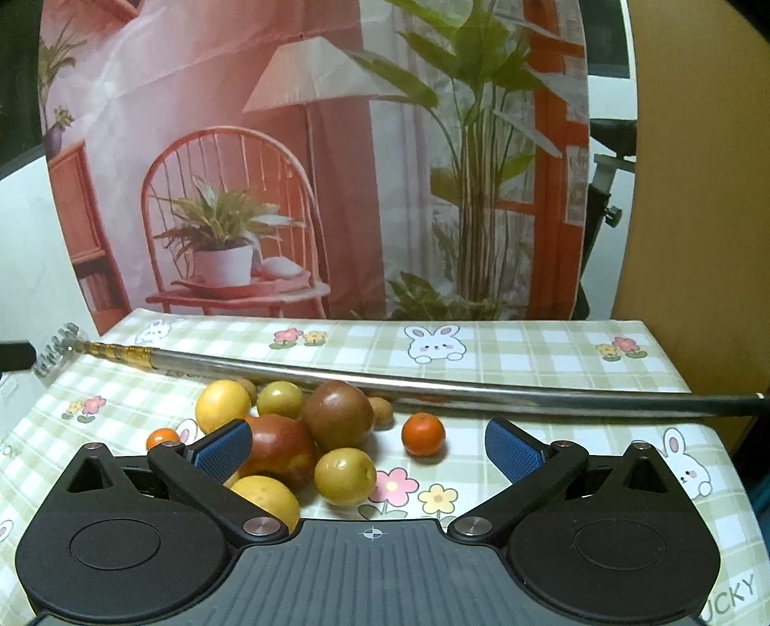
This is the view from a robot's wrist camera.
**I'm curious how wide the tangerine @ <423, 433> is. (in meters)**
About 0.041 m, judging by the image.

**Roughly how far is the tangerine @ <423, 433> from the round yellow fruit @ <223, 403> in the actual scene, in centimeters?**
Somewhere around 20.4 cm.

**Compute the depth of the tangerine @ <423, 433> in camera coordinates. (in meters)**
The camera is 0.319 m from the tangerine @ <423, 433>.

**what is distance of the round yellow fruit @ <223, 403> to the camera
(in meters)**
Depth: 0.348 m.

